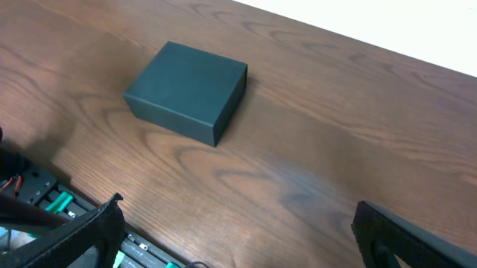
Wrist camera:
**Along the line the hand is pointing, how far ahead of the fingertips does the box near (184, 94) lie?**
397 millimetres

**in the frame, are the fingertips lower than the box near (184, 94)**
yes

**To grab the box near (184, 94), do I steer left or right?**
left

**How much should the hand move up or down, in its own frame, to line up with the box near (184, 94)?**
down 58 millimetres

